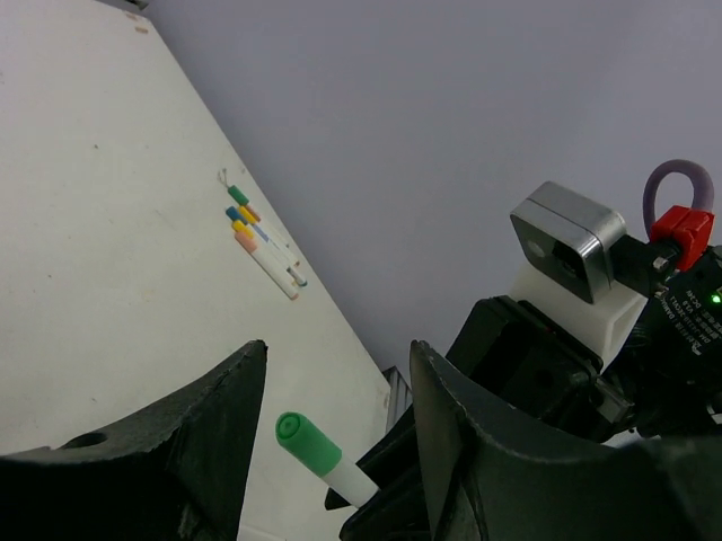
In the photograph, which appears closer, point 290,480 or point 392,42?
point 290,480

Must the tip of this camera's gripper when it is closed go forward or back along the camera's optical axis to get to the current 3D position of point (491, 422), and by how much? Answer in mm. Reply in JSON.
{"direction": "back", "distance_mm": 67}

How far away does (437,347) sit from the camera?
80.4cm

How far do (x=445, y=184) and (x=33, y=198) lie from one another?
0.543 metres

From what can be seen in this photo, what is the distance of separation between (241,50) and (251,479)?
61.4 centimetres

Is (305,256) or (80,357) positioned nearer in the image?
(80,357)

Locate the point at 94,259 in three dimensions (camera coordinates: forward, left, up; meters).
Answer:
(0.347, 0.218, 0.011)

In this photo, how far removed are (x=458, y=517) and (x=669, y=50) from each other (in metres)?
0.727

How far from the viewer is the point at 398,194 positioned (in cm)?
72.2

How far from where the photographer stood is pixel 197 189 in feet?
1.745

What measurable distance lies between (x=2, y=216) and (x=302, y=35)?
51.1 cm

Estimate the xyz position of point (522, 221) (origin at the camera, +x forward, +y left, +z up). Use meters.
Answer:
(0.185, -0.065, 0.022)

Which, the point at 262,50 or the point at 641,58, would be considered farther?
the point at 262,50

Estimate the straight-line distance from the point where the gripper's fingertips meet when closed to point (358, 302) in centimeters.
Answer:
64.3

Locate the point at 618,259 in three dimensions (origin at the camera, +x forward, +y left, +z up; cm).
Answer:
(17.0, -9.8, 0.6)

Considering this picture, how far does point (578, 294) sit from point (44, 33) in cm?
52.5

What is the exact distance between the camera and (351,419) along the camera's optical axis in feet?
1.974

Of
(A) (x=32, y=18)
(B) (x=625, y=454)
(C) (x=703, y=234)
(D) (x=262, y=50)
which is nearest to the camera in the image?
(B) (x=625, y=454)

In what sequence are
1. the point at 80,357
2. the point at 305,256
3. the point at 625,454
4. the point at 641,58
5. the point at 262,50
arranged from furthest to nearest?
the point at 305,256
the point at 262,50
the point at 641,58
the point at 80,357
the point at 625,454

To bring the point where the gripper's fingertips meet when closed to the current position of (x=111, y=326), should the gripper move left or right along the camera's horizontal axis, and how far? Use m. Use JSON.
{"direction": "left", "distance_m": 0.188}

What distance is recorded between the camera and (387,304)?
78.7cm

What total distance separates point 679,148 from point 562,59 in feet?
0.702

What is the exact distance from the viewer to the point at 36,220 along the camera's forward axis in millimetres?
317

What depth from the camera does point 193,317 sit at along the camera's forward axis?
0.419m

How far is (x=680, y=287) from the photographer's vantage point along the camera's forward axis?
21.5 centimetres

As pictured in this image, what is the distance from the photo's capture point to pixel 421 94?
2.194 feet

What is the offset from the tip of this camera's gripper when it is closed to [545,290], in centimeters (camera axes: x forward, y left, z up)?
(6.0, -9.2, 1.7)
